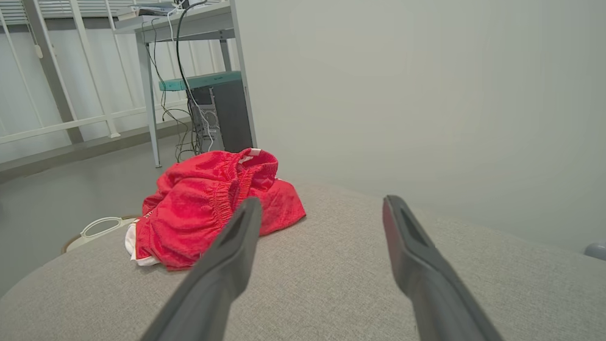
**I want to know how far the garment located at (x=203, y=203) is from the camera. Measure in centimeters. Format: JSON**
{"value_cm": 35.7}

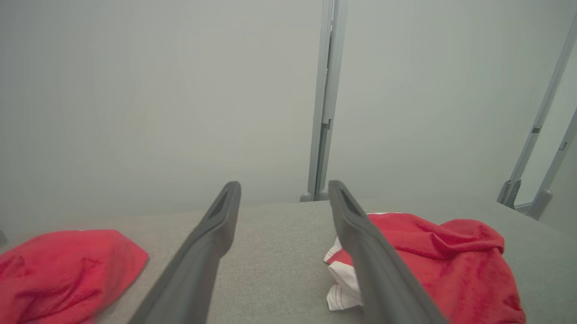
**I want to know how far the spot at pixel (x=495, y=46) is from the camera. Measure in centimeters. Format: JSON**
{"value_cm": 73.4}

